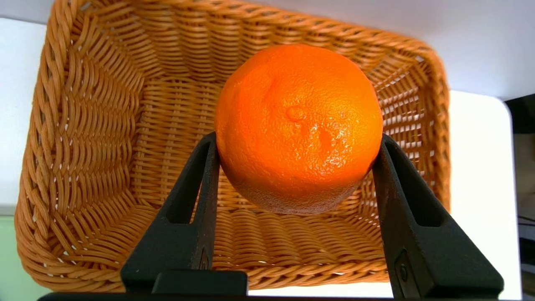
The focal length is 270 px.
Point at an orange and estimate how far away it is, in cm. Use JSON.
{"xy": [299, 117], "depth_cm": 9.5}
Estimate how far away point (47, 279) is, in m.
0.148
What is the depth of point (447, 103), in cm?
22.4
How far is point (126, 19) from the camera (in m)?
0.192
